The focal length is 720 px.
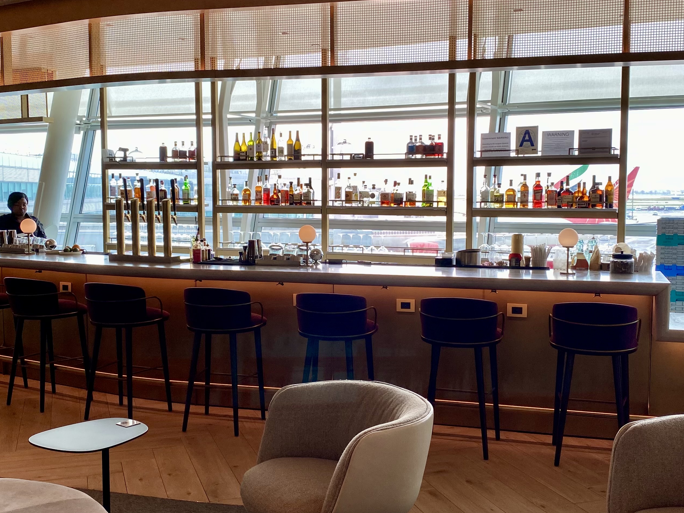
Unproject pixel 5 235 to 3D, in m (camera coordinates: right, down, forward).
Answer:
(-3.42, -0.21, 7.33)

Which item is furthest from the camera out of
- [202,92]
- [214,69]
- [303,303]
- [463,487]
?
[202,92]

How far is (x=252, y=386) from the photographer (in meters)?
5.53

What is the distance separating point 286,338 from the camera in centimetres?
551

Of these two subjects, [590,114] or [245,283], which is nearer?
[245,283]

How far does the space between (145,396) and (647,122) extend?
636 centimetres

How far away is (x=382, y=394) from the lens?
3.12m

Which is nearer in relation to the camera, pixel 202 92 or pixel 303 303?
pixel 303 303

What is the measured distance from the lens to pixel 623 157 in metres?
5.93

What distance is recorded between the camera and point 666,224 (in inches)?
280

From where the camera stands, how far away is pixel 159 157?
24.6 feet

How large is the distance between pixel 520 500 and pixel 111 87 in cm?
697

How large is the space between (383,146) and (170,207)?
236cm

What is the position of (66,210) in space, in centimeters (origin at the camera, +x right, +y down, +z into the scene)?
(-427, -71, 1119)

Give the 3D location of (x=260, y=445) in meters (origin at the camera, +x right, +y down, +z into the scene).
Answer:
(-0.44, 1.01, 3.83)

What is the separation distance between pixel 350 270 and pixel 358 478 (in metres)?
2.77

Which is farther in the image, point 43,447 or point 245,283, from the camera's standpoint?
point 245,283

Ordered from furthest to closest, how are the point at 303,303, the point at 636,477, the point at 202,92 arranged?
the point at 202,92 → the point at 303,303 → the point at 636,477

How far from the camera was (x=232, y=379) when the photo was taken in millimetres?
5345

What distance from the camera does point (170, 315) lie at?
558 centimetres

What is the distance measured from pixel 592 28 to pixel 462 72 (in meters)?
1.07

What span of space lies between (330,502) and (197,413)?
3093mm

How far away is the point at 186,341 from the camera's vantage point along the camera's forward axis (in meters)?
5.76
